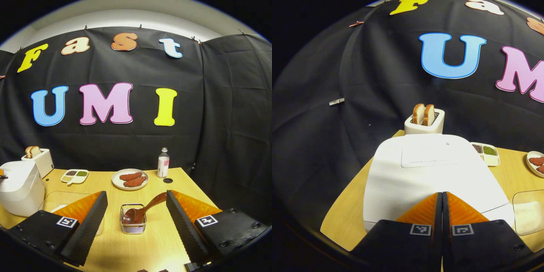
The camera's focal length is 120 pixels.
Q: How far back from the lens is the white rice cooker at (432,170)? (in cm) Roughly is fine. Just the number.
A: 20
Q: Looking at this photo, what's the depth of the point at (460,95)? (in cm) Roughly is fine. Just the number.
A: 52
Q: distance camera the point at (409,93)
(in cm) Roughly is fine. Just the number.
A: 61
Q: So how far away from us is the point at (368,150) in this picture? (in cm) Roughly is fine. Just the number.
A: 87
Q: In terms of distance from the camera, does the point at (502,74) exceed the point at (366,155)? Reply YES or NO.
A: NO
